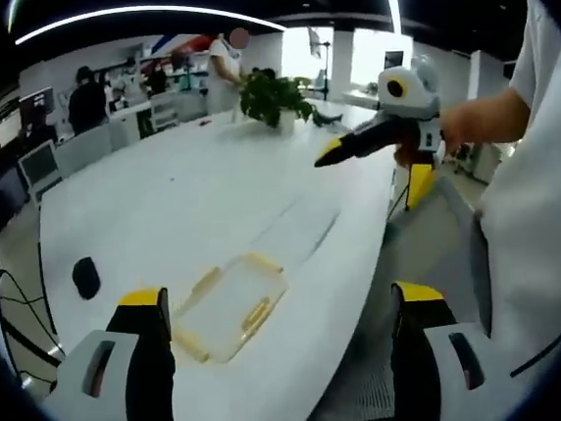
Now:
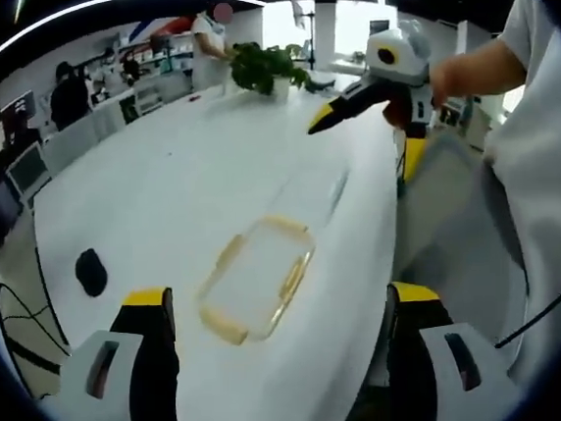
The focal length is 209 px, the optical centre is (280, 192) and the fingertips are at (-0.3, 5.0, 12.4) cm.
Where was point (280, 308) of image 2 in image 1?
[242, 338]
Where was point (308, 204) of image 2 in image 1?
[290, 245]
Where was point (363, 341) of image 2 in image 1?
[317, 374]
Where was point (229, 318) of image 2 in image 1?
[197, 340]
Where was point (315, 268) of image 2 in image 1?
[283, 307]
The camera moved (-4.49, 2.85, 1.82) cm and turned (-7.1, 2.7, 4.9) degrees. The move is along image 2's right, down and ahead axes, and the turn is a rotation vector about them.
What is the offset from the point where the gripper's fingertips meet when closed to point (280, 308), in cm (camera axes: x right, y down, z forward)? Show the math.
Match in image 1: (242, 338)
Lens distortion: too large to triangulate
Estimated depth ~ 23.1 cm
Right of the camera ~ -0.1 cm
Down from the camera ~ 14.5 cm
From the fingertips = (right, down, depth) - fingertips = (-0.1, 14.5, 23.1) - (-0.3, 5.0, 12.4) = (0.2, 9.5, 10.7) cm
Would closing now pinch that exact spot? no
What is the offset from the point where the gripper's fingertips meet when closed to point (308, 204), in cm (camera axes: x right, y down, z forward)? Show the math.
Match in image 1: (290, 245)
Lens distortion: small
With the camera's turn undone = (290, 245) rotated by (7.1, -2.7, -4.9) degrees = (283, 218)
Shift in x = 283 - 308 = -25 px
Pixels from centre = 283 - 280 = 3 px
Depth = (focal length * move right - pixels from centre * move ahead) / shift = (209 * (-4.49) - 3 * 1.82) / (-25) = (-938.41 - 5.46) / (-25) = -943.87 / (-25) = 37.8 cm
Right of the camera = (x - centre x) * depth / focal length = (308 - 280) * 37.8 / 209 = 5.1 cm
Down from the camera = (y - centre y) * depth / focal length = (204 - 192) * 37.8 / 209 = 2.2 cm
From the fingertips = (right, down, depth) - fingertips = (5.1, 2.2, 37.8) - (-0.3, 5.0, 12.4) = (5.4, -2.8, 25.4) cm
Would closing now pinch that exact spot? no
